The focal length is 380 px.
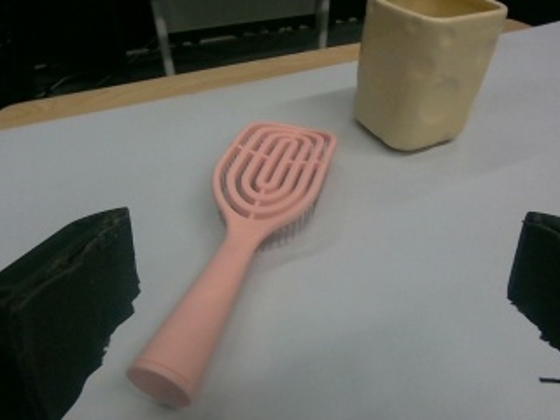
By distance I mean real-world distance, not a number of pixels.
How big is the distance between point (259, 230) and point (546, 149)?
281mm

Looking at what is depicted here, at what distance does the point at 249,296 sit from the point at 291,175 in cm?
8.3

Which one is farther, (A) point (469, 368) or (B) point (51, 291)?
(A) point (469, 368)

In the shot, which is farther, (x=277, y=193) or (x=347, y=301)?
(x=277, y=193)

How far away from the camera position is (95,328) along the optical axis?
7.2 centimetres

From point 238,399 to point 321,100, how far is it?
12.01 inches

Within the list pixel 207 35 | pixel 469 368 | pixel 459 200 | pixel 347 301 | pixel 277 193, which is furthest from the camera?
pixel 207 35

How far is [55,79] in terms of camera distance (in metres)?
1.781

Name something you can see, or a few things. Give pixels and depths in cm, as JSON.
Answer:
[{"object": "cup", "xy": [426, 67], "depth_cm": 27.0}, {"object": "hairbrush", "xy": [254, 230], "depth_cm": 22.9}]

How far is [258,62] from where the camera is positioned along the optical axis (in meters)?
0.518

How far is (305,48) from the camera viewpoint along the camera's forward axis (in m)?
2.103

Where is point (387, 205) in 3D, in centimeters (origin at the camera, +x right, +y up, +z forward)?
(8.0, 0.3, 28.1)

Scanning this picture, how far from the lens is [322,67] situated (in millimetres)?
458

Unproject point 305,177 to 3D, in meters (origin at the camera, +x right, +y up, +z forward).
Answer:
(0.017, 0.021, 0.249)

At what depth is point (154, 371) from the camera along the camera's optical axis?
15.5 centimetres

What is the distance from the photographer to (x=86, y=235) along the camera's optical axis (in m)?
0.074

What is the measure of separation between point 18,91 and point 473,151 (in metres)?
1.603

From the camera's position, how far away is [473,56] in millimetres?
277
